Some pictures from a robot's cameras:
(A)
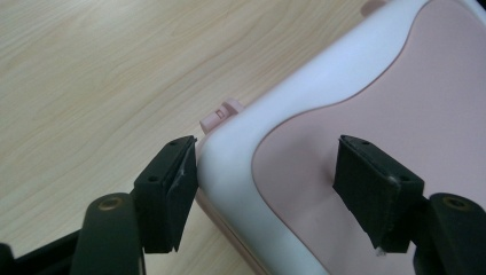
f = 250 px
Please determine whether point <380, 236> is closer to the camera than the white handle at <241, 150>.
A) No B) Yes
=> B) Yes
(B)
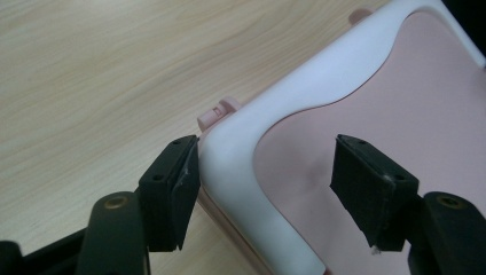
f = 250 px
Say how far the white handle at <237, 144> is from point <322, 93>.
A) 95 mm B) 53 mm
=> B) 53 mm
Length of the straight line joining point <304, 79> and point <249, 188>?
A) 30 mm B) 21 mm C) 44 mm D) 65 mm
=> D) 65 mm
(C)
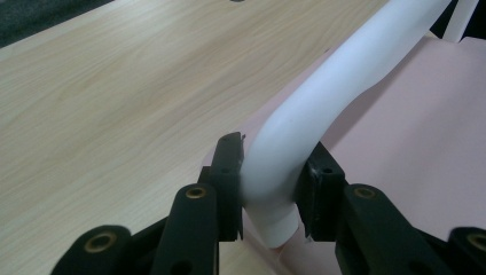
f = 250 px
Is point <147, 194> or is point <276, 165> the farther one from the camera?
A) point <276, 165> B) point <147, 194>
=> B) point <147, 194>
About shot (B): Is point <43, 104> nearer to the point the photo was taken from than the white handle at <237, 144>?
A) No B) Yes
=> A) No
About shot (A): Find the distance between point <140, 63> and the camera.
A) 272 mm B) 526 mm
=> A) 272 mm
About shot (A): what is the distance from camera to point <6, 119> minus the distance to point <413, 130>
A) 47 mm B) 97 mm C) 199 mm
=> B) 97 mm
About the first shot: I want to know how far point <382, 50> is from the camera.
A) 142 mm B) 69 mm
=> A) 142 mm
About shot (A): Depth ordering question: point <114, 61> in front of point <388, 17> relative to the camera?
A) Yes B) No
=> B) No
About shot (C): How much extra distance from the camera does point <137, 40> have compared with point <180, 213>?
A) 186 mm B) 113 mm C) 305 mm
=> C) 305 mm
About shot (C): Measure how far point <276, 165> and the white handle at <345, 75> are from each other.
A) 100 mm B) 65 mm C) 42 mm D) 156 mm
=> C) 42 mm
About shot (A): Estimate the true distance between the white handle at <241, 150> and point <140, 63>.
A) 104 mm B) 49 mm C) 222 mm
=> C) 222 mm
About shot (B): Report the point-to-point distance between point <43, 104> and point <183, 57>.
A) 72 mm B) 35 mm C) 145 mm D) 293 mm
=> C) 145 mm
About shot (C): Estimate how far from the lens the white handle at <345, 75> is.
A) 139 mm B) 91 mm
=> B) 91 mm
